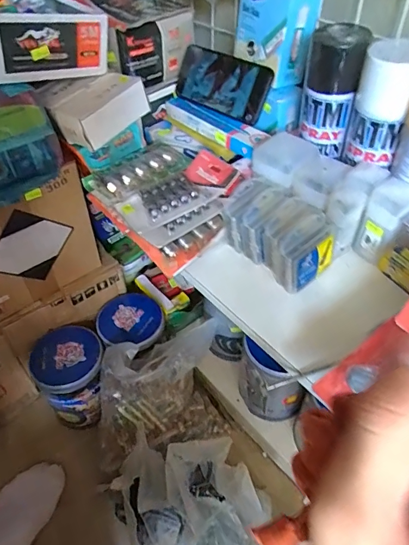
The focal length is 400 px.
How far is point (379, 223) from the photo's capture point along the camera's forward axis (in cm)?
44.5

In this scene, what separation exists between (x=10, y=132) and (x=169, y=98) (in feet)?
0.85

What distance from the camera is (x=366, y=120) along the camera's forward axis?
43.3 cm

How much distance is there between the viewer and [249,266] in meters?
0.53

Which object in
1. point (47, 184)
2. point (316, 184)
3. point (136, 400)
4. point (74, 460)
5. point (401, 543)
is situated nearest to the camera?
point (401, 543)

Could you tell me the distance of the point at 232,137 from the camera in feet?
1.80

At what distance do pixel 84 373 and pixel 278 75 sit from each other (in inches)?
20.56

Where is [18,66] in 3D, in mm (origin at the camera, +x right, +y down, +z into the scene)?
(-234, -259, 505)

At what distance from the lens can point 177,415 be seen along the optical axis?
640 millimetres

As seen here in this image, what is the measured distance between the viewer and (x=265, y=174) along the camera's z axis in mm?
502

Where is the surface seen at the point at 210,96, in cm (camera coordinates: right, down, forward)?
(0.9, -26.3, 60.1)

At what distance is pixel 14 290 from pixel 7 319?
54mm

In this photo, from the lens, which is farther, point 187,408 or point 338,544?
point 187,408

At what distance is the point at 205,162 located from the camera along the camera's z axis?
53.9 cm

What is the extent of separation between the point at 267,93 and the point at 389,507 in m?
0.54

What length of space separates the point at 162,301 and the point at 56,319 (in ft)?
0.61

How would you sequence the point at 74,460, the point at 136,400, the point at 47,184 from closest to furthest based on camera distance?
the point at 47,184 < the point at 136,400 < the point at 74,460

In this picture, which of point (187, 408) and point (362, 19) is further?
point (187, 408)

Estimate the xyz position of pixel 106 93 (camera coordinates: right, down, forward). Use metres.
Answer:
(-0.131, -0.241, 0.541)

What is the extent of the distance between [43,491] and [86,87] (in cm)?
62.4

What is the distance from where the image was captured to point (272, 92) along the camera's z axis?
546mm

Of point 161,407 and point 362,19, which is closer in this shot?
point 362,19

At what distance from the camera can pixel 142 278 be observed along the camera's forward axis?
781mm
